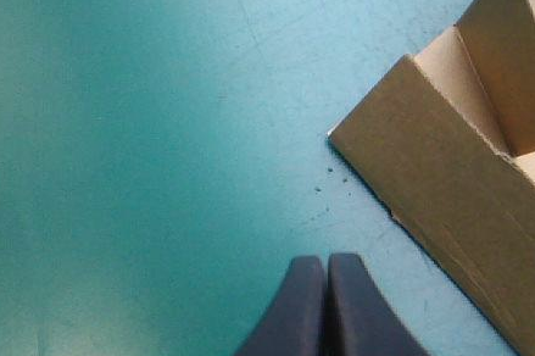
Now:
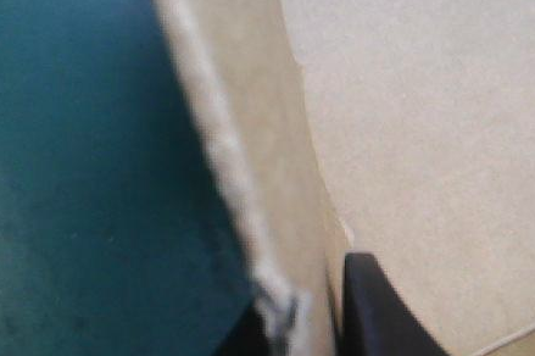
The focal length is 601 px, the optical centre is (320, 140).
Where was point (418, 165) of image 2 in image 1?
out of view
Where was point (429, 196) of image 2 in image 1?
out of view
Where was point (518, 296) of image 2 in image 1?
out of view
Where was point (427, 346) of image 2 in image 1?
on the gripper
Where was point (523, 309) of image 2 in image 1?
out of view
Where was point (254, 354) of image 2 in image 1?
on the gripper
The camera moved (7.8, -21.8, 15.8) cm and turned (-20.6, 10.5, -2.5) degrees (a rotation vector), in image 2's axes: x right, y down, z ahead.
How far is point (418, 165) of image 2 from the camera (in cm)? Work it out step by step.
In image 1: out of view, so can't triangulate
Estimated depth: about 18.5 cm
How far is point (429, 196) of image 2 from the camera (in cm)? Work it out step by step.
In image 1: out of view, so can't triangulate
Estimated depth: about 18.7 cm
